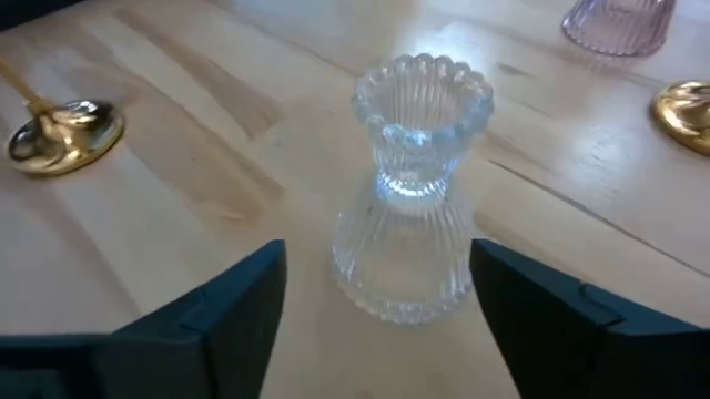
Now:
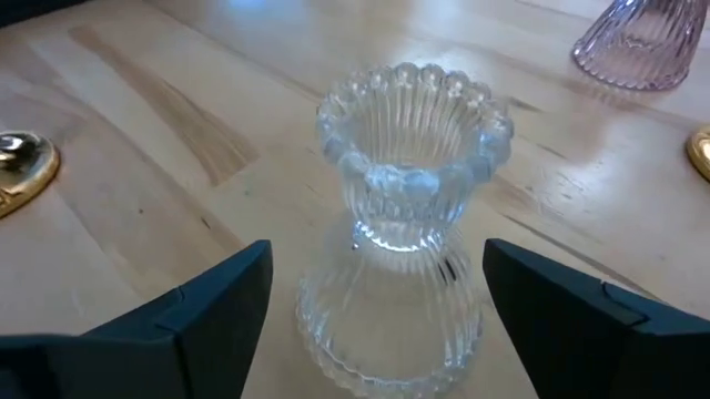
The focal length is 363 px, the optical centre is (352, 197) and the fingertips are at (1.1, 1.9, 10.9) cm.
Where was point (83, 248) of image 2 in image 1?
[152, 187]
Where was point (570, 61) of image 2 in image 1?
[559, 31]
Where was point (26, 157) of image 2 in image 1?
[102, 120]
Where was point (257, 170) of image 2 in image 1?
[285, 127]
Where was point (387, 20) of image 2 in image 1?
[398, 1]
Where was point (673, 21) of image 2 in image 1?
out of view
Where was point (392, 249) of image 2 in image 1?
[407, 193]
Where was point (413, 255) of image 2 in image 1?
[423, 197]
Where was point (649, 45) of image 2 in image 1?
[627, 14]
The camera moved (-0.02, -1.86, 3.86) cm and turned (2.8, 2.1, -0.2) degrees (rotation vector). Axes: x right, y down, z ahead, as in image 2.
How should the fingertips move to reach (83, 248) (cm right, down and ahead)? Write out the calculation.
Same point in image 1: (152, 187)
Lens distortion: small
With the camera's turn undone = (152, 187) rotated by (-2.8, -2.1, 0.2) degrees = (134, 204)
Parallax in x = 134 - 83 = 51 px
Pixels from centre = 134 - 352 = -218 px
Depth = (focal length * move right - pixels from centre * move ahead) / parallax = (363 * (-0.02) - (-218) * 3.86) / 51 = (-7.26 - (-841.48)) / 51 = 834.22 / 51 = 16.4 cm
Right of the camera: about -12.3 cm
Down from the camera: about 2.4 cm
Offset = (right, down, depth) - fingertips = (-12.3, 2.4, 16.4) - (1.1, 1.9, 10.9) = (-13.4, 0.5, 5.5) cm
Between the fingers? no
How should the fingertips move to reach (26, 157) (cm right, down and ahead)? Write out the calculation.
Same point in image 1: (102, 120)
Lens distortion: small
With the camera's turn undone = (102, 120) rotated by (-2.8, -2.1, 0.2) degrees = (85, 136)
Parallax in x = 85 - 26 = 59 px
Pixels from centre = 85 - 352 = -267 px
Depth = (focal length * move right - pixels from centre * move ahead) / parallax = (363 * (-0.02) - (-267) * 3.86) / 59 = (-7.26 - (-1030.62)) / 59 = 1023.36 / 59 = 17.3 cm
Right of the camera: about -15.8 cm
Down from the camera: about -1.9 cm
Offset = (right, down, depth) - fingertips = (-15.8, -1.9, 17.3) - (1.1, 1.9, 10.9) = (-16.9, -3.8, 6.4) cm
Between the fingers? no
